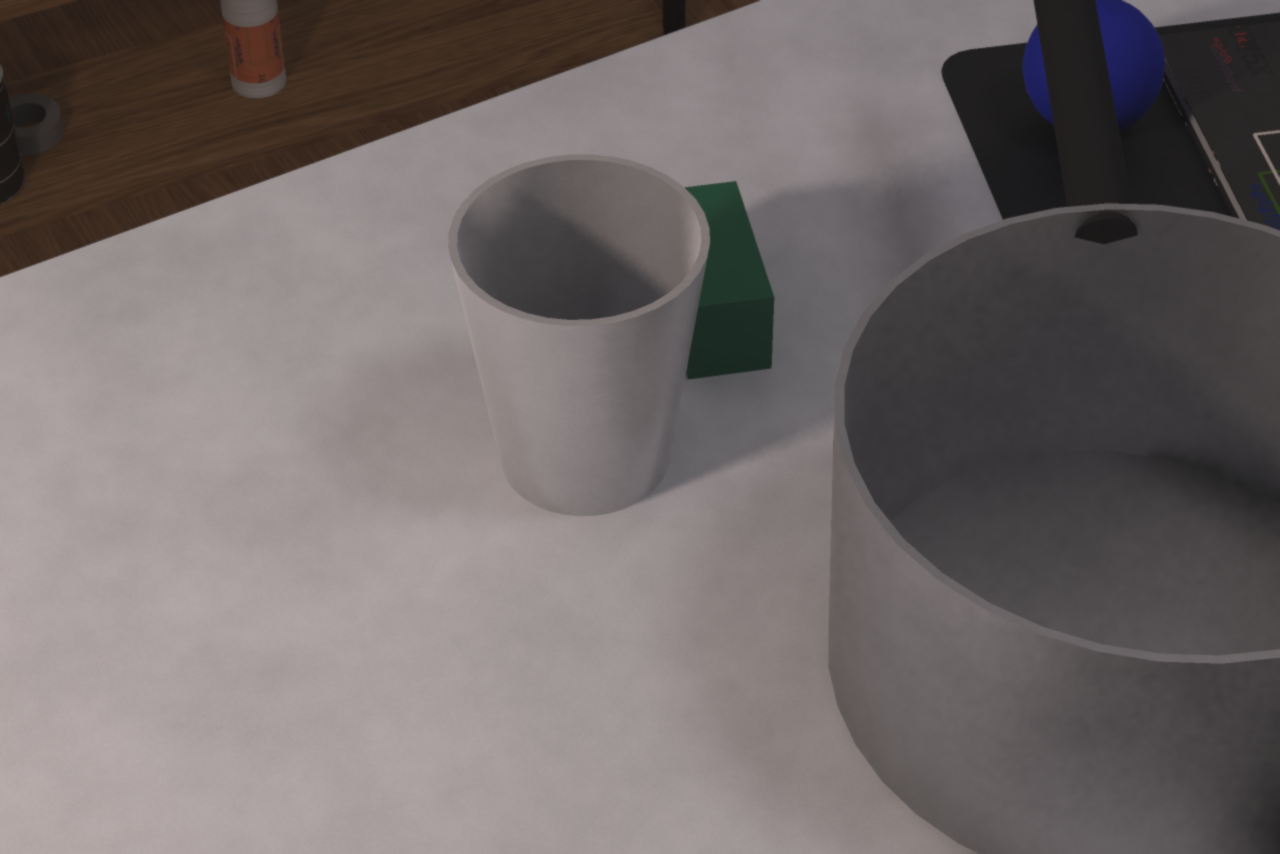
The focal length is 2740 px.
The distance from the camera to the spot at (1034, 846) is 0.848 m.
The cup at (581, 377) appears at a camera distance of 0.909 m.
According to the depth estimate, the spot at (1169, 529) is 0.958 m from the camera.
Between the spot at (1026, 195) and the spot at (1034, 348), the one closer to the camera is the spot at (1034, 348).
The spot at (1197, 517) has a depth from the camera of 0.962 m.
